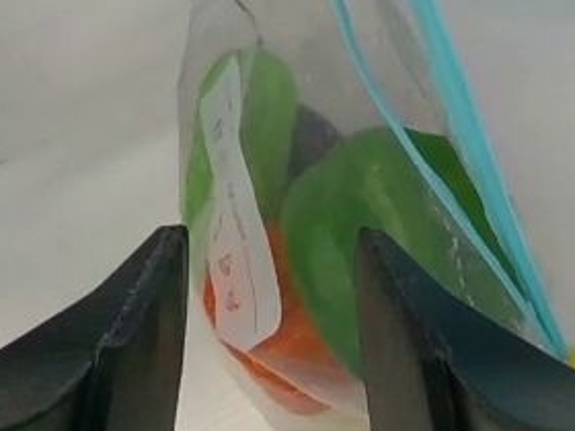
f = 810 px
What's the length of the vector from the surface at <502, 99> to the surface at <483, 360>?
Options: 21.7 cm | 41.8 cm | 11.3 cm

41.8 cm

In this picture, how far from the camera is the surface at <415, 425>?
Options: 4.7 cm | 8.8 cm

8.8 cm

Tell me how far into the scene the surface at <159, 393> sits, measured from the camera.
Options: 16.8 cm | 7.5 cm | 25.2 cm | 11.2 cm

11.2 cm

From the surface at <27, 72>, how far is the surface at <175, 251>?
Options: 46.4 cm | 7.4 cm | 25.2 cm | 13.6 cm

46.4 cm

